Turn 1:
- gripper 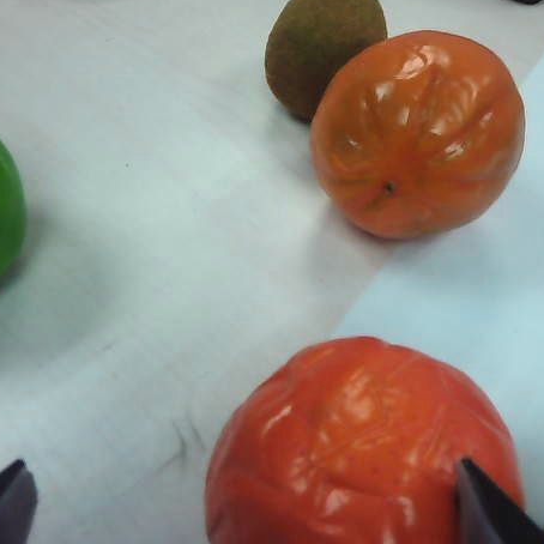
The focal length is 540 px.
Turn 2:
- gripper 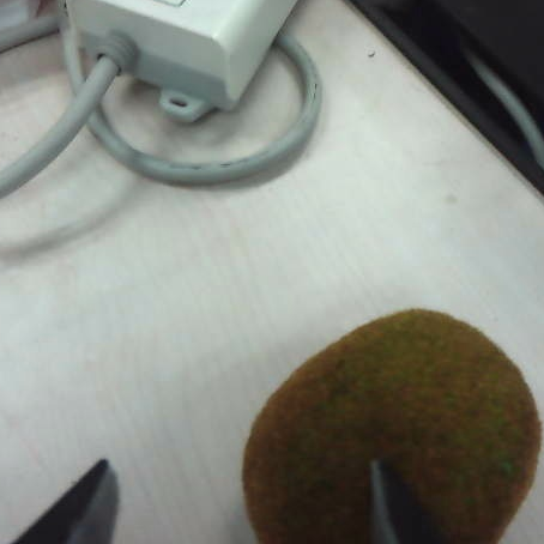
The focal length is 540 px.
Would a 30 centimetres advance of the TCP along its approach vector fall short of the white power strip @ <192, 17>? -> No
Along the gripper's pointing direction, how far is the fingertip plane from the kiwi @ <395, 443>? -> Approx. 0.7 centimetres
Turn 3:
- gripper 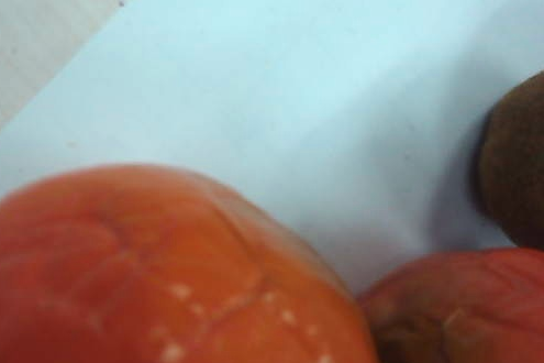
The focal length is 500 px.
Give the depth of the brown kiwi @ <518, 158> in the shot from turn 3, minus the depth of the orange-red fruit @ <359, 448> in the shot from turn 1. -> 2.3 centimetres
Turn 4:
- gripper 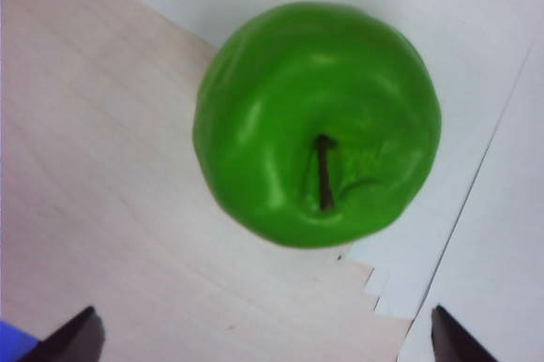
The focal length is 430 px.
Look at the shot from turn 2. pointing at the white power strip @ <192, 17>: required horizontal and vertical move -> Left 2.6 centimetres, then up 5.5 centimetres
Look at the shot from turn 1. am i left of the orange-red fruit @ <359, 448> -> Yes
